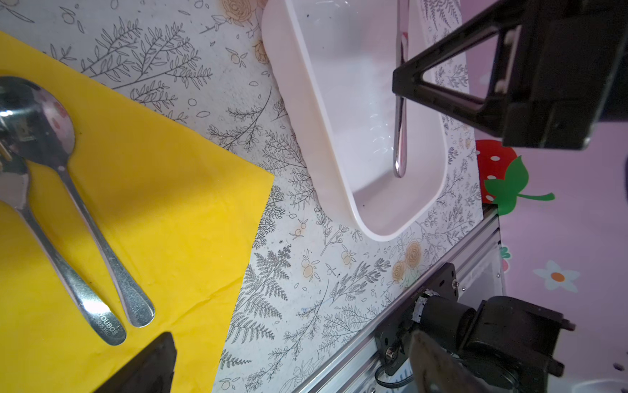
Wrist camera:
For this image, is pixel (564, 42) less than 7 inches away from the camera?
Yes
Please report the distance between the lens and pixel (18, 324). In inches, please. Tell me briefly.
Relative to the camera, pixel (18, 324) sits at a depth of 5.0 inches.
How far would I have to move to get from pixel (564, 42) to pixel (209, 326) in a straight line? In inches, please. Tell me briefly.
Pixel (209, 326) lies at a distance from pixel (564, 42) of about 10.2 inches.
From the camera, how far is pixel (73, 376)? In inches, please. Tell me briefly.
Pixel (73, 376) is at a depth of 5.6 inches.
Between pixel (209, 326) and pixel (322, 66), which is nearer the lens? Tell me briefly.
Comparing pixel (322, 66) with pixel (209, 326), the nearer to the camera is pixel (209, 326).
